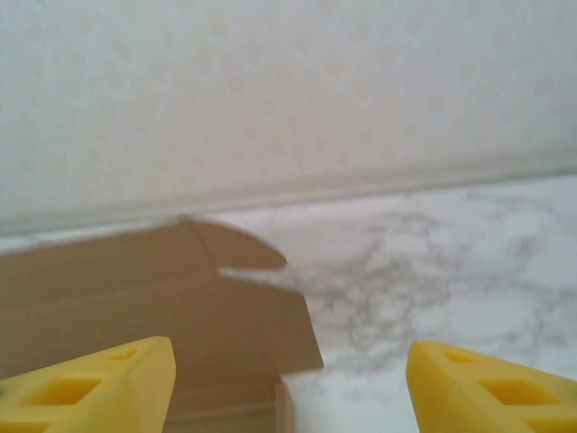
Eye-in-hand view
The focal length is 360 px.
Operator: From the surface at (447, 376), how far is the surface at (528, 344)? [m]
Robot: 0.347
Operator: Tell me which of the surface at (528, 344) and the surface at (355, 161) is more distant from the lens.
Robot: surface at (355, 161)
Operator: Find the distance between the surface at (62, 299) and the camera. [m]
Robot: 0.218
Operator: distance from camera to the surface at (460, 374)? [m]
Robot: 0.070
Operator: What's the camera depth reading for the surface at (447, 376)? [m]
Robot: 0.071
